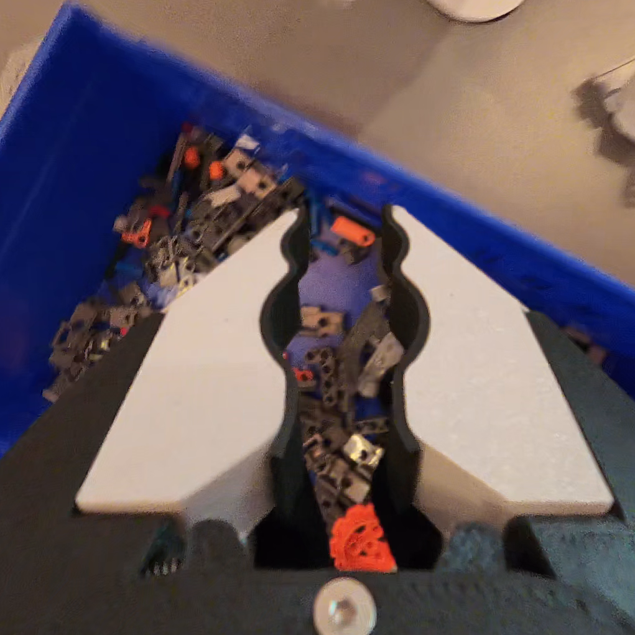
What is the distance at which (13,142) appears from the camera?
0.201m

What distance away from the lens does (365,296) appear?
27.3 cm

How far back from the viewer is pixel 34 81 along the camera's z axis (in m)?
0.193

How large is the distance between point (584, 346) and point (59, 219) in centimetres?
26.9

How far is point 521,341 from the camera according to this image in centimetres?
8.6

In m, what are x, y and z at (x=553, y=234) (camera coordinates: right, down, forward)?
(0.127, -0.046, 0.258)

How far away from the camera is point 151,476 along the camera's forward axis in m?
0.070

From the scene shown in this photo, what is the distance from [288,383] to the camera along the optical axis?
8.1 cm

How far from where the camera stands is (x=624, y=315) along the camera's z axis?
18.0cm

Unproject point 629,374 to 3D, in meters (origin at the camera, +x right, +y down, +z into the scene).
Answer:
(0.145, 0.025, 0.226)

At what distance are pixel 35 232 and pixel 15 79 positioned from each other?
0.319 feet

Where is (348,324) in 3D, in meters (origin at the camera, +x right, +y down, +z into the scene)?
(0.018, 0.003, 0.276)

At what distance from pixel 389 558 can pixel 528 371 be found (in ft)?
0.739

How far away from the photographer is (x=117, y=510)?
0.067 metres

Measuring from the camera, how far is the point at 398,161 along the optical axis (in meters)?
0.268
